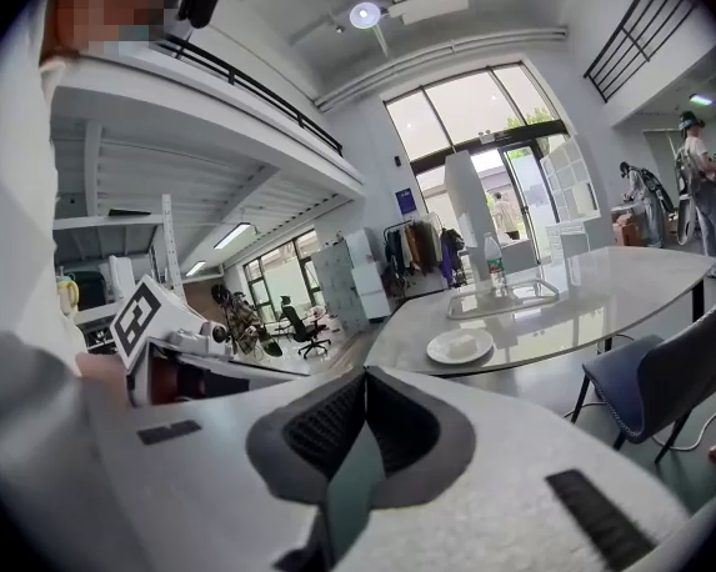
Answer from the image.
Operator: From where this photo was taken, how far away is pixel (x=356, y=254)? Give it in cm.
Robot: 336.9 centimeters.
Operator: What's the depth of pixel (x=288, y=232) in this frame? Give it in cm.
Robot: Roughly 437.4 centimeters from the viewpoint.
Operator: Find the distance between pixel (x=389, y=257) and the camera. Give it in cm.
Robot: Maybe 332.2 centimeters.
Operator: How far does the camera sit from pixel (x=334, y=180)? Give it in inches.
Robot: Roughly 100.6 inches from the viewpoint.
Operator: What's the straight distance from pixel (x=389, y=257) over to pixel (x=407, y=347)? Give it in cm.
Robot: 293.6 centimeters
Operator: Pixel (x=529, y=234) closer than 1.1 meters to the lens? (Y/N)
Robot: N
